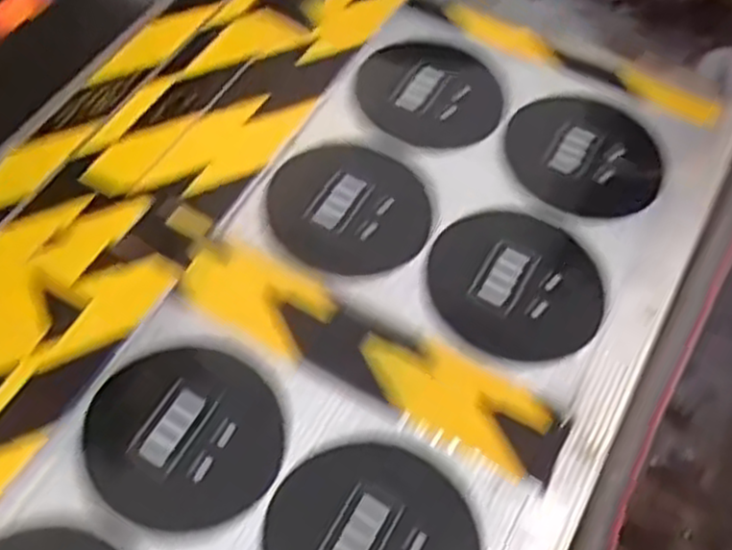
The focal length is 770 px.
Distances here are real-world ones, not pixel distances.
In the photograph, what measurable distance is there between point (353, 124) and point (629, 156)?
0.719 feet

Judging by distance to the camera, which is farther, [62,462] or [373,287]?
[373,287]

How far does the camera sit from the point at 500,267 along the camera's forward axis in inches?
21.60

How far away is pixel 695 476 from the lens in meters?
0.67

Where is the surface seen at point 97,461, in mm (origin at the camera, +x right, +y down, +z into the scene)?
(-163, 113, 470)

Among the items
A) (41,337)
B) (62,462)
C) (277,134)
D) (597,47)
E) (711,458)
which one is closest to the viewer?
(62,462)

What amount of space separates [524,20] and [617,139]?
1.319ft

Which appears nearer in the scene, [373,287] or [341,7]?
[373,287]

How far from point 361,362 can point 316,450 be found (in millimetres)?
65

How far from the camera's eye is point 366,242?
56.1cm

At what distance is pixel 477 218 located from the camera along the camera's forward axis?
1.895 feet

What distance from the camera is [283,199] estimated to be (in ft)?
1.90

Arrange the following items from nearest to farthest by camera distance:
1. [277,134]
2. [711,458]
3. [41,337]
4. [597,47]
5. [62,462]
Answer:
[62,462] < [41,337] < [277,134] < [711,458] < [597,47]

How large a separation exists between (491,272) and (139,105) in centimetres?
32.0

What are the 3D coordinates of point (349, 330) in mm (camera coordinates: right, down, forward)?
(-11, 37, 522)

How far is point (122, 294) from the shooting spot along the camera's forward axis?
20.94 inches

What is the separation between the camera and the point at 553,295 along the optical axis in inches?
21.41

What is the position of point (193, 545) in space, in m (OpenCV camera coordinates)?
(-0.100, 0.157, 0.451)

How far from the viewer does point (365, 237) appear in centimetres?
56.3

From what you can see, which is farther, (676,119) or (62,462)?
(676,119)

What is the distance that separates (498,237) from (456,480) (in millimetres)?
185

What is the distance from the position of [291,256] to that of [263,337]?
0.07m

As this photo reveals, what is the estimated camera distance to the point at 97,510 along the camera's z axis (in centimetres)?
45.9
